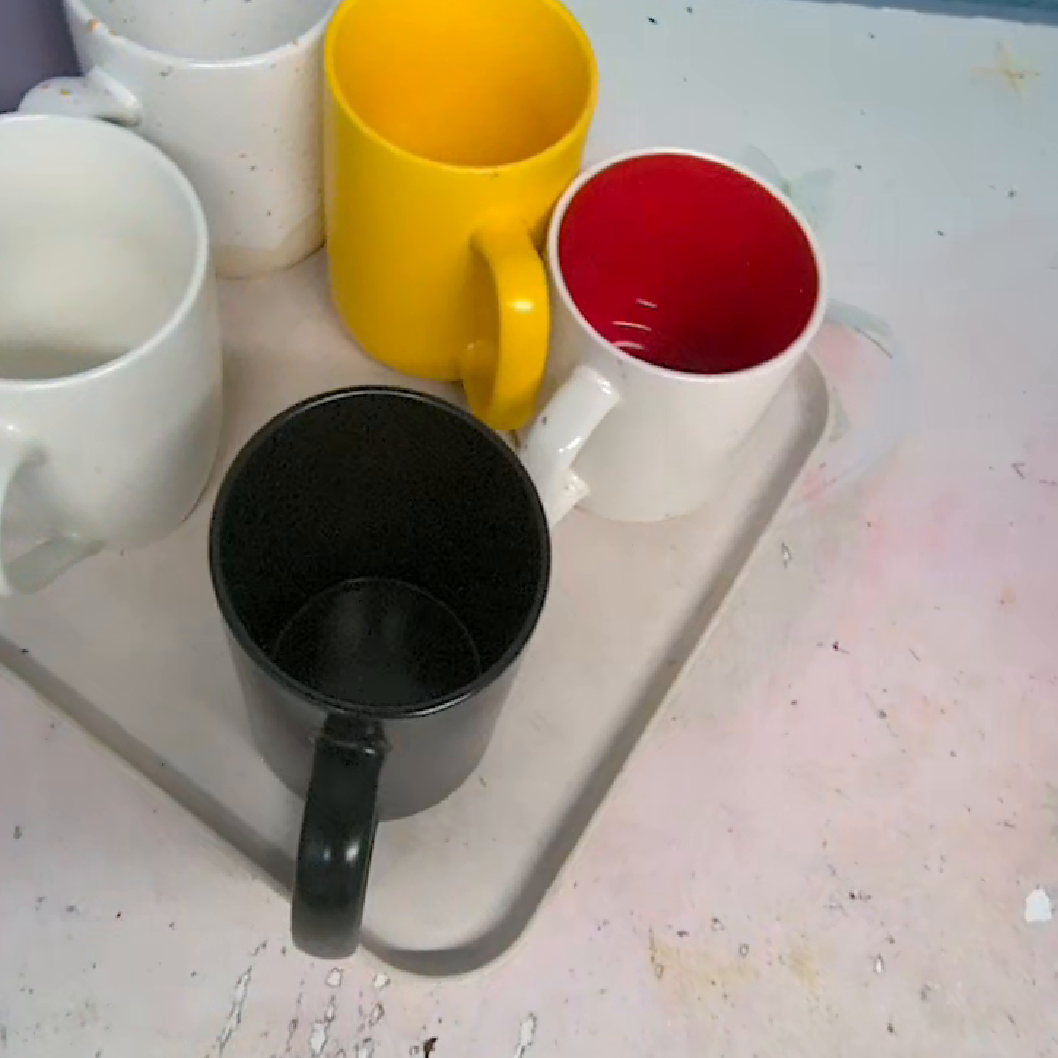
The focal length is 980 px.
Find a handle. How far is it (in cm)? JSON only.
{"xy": [352, 744], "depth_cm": 22.8}
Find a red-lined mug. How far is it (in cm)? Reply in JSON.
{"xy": [683, 257], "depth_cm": 33.0}
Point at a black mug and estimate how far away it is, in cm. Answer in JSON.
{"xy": [391, 476], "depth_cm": 27.4}
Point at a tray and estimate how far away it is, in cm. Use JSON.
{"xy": [110, 641], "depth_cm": 31.7}
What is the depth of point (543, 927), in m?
0.300
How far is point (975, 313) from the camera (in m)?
0.410
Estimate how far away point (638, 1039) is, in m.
0.291
